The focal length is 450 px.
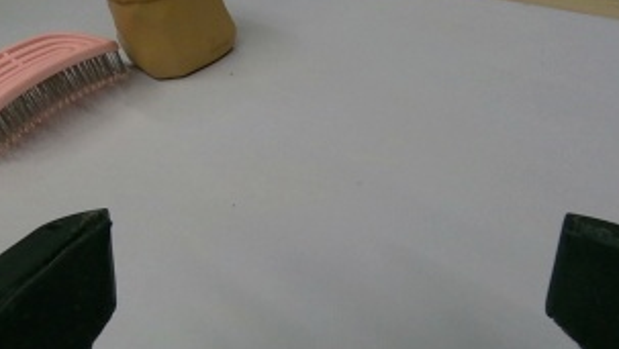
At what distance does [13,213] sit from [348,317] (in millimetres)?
190

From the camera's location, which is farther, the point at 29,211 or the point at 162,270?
the point at 29,211

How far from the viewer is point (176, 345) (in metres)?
0.17

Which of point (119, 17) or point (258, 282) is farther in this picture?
point (119, 17)

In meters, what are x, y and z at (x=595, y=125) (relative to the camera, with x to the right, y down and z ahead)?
(0.152, -0.026, 0.245)

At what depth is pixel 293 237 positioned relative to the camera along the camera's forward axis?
0.677 feet

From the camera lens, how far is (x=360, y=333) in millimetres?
170

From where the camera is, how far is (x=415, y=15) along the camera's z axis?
1.171 feet

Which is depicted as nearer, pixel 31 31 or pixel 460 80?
pixel 460 80

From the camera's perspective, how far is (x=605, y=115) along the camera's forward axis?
0.821 ft

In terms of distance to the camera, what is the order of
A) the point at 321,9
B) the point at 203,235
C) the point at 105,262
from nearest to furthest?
the point at 105,262 → the point at 203,235 → the point at 321,9

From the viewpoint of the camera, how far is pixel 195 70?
31.9 cm

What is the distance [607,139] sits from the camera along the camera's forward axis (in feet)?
0.77

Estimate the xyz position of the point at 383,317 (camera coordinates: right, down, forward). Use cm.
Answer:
(2.9, 5.6, 17.5)

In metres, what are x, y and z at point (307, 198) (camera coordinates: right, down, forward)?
(-0.001, 0.012, 0.223)

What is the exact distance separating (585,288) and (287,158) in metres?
0.18

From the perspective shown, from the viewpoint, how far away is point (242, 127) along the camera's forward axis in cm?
27.0

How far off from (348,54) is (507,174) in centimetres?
14.9

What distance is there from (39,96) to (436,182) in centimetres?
25.4

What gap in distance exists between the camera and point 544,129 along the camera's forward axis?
246mm

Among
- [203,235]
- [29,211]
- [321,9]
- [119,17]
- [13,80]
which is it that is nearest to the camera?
[203,235]

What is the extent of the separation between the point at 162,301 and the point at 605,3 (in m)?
0.38

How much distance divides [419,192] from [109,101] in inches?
8.64
